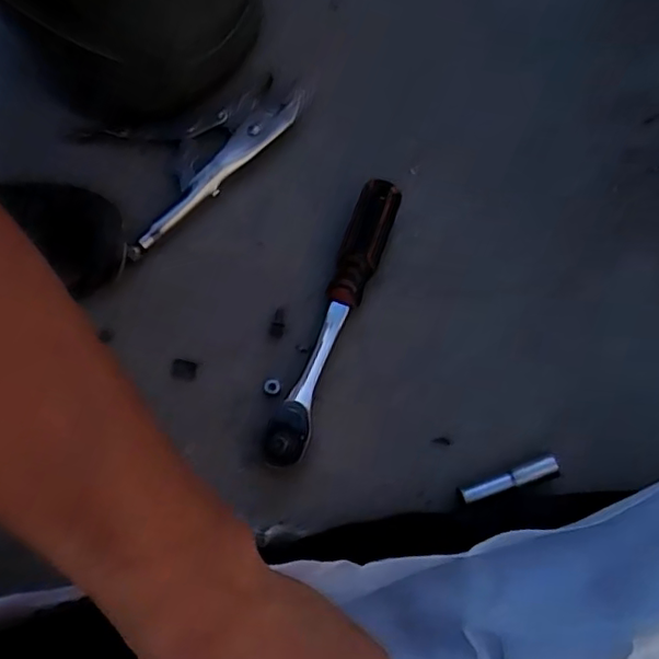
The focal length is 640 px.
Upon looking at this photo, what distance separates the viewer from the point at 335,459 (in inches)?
19.76

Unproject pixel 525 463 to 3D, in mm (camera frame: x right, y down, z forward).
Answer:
(150, 102, 486)

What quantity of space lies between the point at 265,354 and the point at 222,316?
1.90 inches

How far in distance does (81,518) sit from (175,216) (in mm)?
385

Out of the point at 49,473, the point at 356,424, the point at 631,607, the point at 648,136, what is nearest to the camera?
the point at 49,473

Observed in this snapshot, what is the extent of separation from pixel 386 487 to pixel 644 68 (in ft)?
1.49

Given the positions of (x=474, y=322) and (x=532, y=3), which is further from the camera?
(x=532, y=3)

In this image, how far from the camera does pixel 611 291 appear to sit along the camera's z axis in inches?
21.12

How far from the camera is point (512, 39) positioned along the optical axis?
2.207ft

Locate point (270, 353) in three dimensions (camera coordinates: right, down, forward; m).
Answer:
(-0.049, 0.020, 0.532)

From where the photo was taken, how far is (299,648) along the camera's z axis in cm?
24.0

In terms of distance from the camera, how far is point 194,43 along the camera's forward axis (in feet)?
1.78

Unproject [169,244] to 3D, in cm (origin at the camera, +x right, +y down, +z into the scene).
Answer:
(-13.9, -7.3, 55.2)

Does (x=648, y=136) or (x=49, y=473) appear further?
(x=648, y=136)

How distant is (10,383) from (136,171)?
0.42m

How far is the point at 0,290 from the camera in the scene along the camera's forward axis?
0.646ft

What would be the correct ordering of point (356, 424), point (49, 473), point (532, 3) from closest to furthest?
point (49, 473) → point (356, 424) → point (532, 3)

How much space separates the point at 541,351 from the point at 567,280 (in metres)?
0.07

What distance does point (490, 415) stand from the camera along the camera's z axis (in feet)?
1.67

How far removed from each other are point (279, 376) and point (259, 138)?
21.5 centimetres

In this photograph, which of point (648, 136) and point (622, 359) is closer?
point (622, 359)

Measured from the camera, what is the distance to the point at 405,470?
1.639ft

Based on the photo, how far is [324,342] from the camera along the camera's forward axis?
1.704 ft
